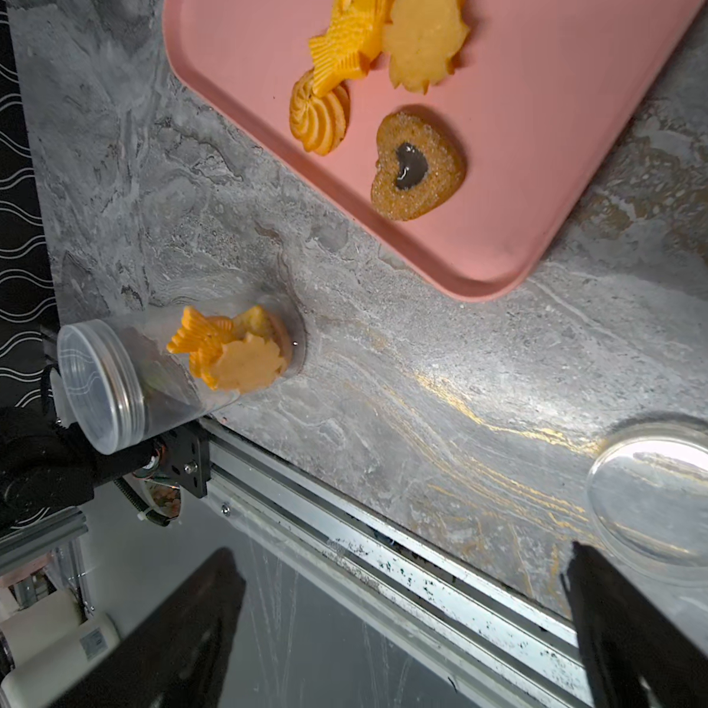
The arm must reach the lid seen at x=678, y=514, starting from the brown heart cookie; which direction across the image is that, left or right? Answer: right
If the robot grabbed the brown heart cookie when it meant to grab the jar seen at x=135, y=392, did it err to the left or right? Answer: right
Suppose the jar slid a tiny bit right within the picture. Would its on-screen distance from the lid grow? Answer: no
